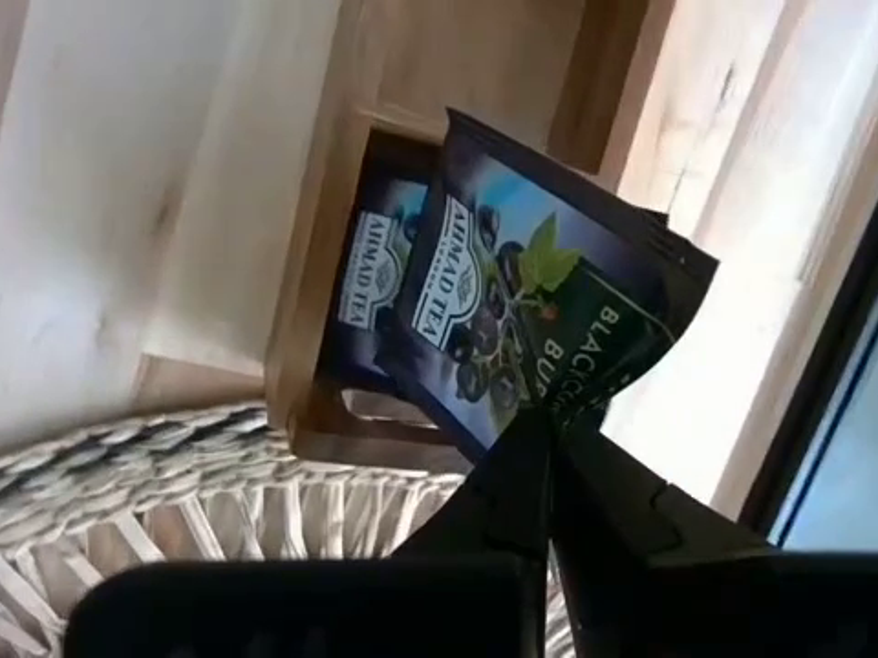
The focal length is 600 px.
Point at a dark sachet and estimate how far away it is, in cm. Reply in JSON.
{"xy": [553, 289], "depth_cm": 10.6}
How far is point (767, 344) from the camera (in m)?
0.276
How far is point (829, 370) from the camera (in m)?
0.281
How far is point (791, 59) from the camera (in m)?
0.238
